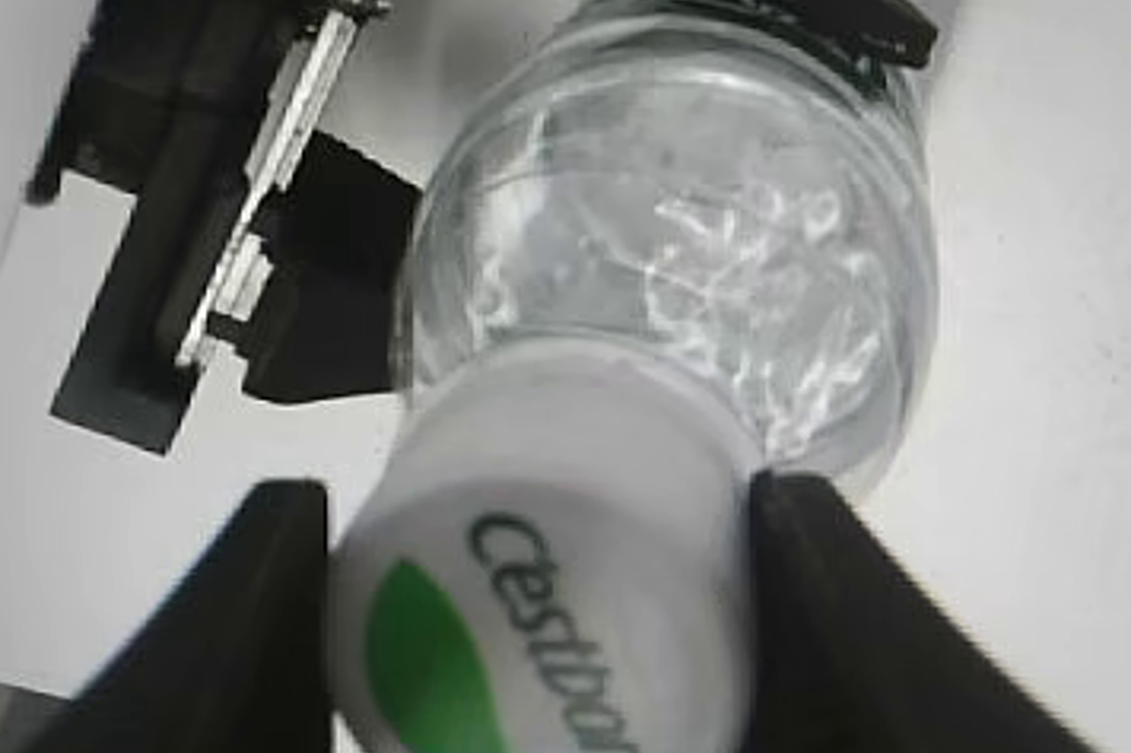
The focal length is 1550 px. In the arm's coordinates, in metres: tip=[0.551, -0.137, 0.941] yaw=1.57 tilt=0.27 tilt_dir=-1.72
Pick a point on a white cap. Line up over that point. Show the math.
White cap: at (541, 583)
Spot straight below the gripper: (546, 604)
Offset right in the picture ≈ 0.004 m
Offset up in the picture ≈ 0.012 m
Picture right, in the arm's axes = (cos(yaw), sin(yaw)) = (cos(1.57), sin(1.57)) = (0.001, 1.000)
Picture up, in the arm's axes = (-sin(yaw), cos(yaw)) = (-1.000, 0.001)
Move = offset right × picture right + offset up × picture up = 0.004 × (0.001, 1.000) + 0.012 × (-1.000, 0.001) = (-0.012, 0.004) m
Target = tip + move = (0.551, -0.137) + (-0.012, 0.004) = (0.539, -0.133) m
Distance to move = √((-0.012)² + 0.004²) = 0.013 m
Already lined up (within 0.02 m)? 0.013 < 0.02, so yes
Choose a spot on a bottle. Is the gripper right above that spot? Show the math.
Bottle: at (668, 281)
Spot straight below the gripper: (546, 604)
Offset right in the picture ≈ 0.004 m
Offset up in the picture ≈ 0.014 m
Picture right, in the arm's axes = (cos(yaw), sin(yaw)) = (cos(1.57), sin(1.57)) = (0.001, 1.000)
Picture up, in the arm's axes = (-sin(yaw), cos(yaw)) = (-1.000, 0.001)
Move = offset right × picture right + offset up × picture up = 0.004 × (0.001, 1.000) + 0.014 × (-1.000, 0.001) = (-0.014, 0.004) m
Target = tip + move = (0.551, -0.137) + (-0.014, 0.004) = (0.537, -0.133) m
Distance to move = √((-0.014)² + 0.004²) = 0.015 m
Lined up (within 0.02 m)? 0.015 < 0.02, so yes
